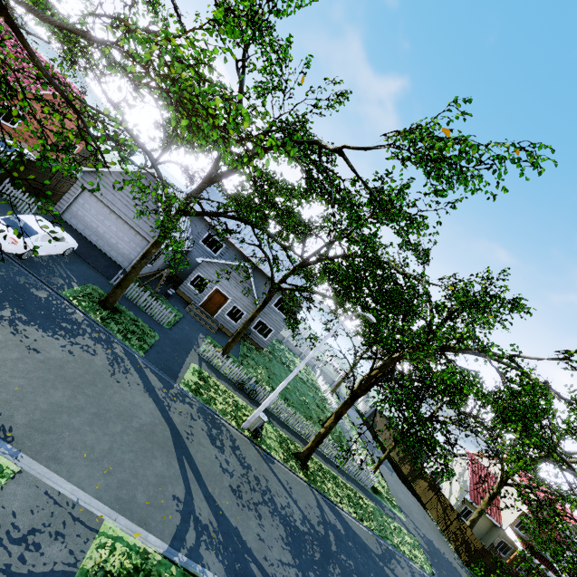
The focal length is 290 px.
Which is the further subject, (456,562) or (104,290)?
(456,562)

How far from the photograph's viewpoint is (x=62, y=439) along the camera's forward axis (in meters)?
7.91

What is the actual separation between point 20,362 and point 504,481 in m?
35.7

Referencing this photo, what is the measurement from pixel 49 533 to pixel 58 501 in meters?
0.73

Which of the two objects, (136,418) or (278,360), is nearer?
(136,418)

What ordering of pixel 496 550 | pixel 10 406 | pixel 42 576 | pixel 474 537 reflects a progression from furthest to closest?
pixel 496 550 → pixel 474 537 → pixel 10 406 → pixel 42 576

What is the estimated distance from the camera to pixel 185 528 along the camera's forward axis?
845 centimetres

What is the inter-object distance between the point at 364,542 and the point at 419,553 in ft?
22.9

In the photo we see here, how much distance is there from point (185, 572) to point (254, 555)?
2881 mm

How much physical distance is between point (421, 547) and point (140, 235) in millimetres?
28266

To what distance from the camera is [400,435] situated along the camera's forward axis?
11194 mm

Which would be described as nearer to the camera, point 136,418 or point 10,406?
point 10,406

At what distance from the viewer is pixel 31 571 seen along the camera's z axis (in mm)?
5426

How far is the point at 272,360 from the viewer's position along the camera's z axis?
2901cm

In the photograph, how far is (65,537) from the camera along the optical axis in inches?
245

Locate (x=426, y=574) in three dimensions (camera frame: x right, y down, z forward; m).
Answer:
(8.19, 17.06, 17.25)

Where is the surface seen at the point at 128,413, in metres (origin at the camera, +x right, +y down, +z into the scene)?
(-5.74, 4.47, 10.33)

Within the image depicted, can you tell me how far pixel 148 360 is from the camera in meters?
13.9

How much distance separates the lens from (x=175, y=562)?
24.6 ft

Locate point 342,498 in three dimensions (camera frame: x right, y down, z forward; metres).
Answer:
(3.20, 12.44, 17.12)

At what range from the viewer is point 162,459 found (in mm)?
9821

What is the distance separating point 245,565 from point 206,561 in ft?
4.98

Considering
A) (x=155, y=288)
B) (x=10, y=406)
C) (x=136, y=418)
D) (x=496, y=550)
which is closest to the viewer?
(x=10, y=406)
